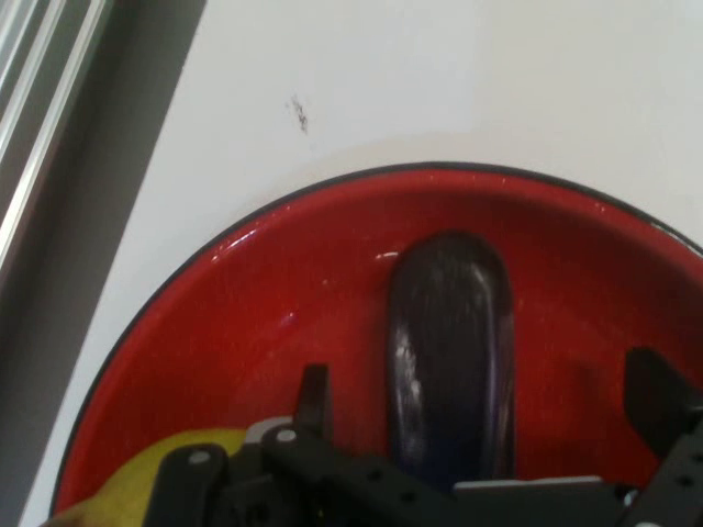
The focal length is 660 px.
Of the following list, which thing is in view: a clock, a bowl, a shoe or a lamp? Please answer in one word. Bowl
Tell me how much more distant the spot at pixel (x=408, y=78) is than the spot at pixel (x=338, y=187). approximately 4.2 cm
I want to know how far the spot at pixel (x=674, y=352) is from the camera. approximately 20.6 cm
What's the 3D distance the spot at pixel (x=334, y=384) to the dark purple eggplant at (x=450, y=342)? approximately 5.0 cm
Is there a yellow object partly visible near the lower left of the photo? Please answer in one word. Yes
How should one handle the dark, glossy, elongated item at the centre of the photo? It should be gripped gently by its sides so that its smooth skin is not damaged.
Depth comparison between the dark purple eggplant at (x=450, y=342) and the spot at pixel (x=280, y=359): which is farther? the spot at pixel (x=280, y=359)
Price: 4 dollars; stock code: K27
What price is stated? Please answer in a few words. 4 dollars
